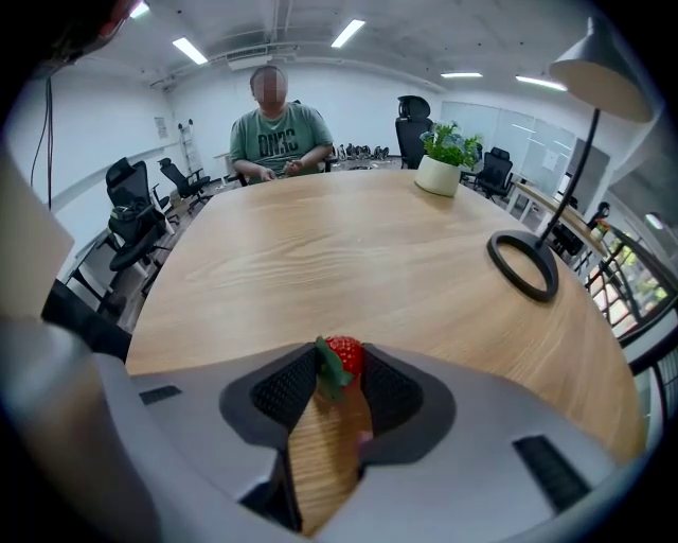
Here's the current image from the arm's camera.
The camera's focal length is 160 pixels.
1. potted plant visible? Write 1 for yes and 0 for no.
1
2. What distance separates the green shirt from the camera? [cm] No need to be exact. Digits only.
71
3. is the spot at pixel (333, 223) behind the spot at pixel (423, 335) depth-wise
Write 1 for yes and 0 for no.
1
